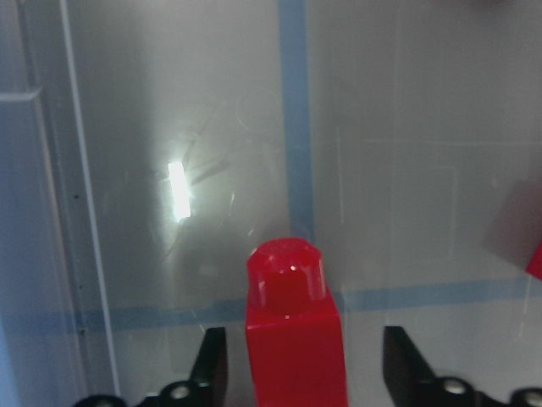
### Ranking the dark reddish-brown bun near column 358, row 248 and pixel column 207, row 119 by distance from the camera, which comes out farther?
I can't tell, because I don't see any dark reddish-brown bun.

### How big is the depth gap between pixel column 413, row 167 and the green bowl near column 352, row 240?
I'd need a view that shows the green bowl, and this one doesn't.

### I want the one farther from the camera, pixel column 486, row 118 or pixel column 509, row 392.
My answer is pixel column 509, row 392.

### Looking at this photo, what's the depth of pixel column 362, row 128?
The camera is 15.0 cm from pixel column 362, row 128.

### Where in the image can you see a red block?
column 295, row 331

